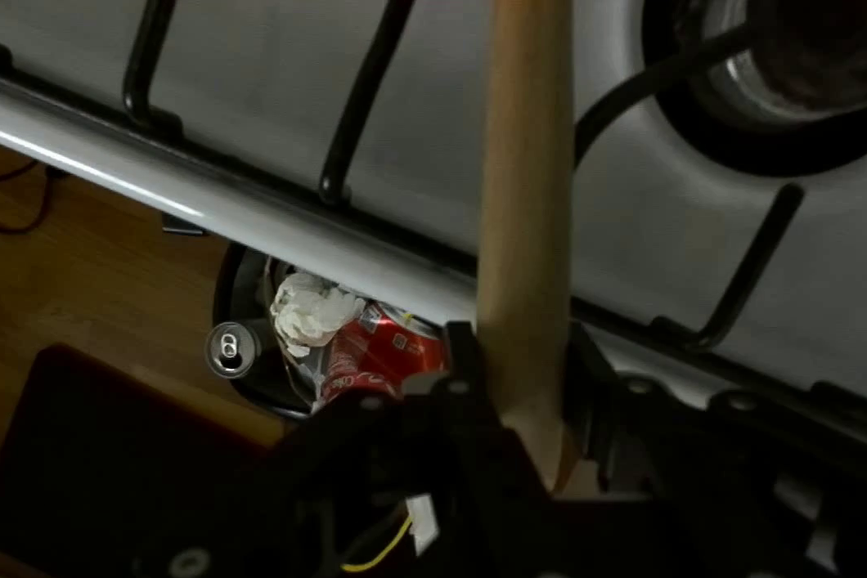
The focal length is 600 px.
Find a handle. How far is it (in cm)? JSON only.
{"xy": [525, 205], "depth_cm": 15.1}
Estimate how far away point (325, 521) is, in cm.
10.6
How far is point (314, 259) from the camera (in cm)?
19.6
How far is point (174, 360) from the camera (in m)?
1.299
